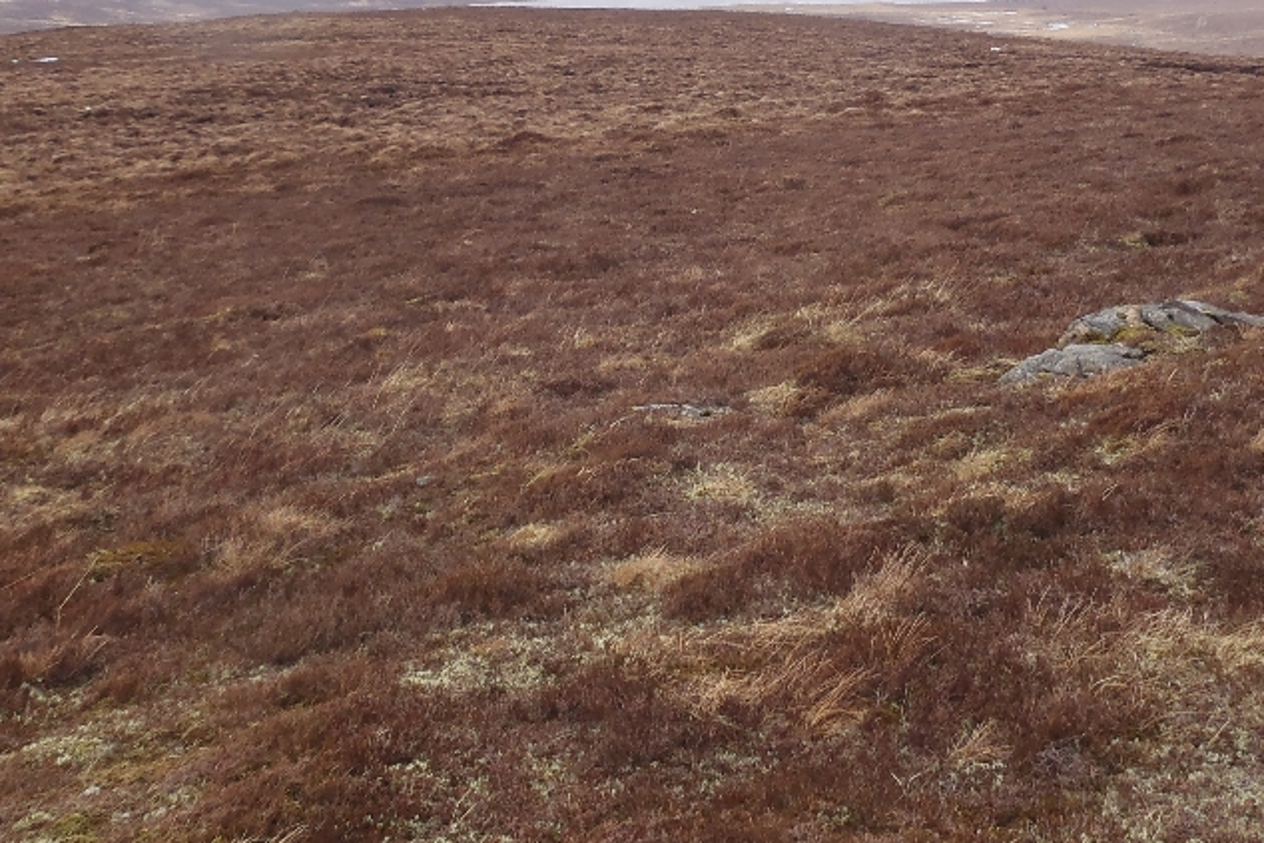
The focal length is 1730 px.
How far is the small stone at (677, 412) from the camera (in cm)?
680.0
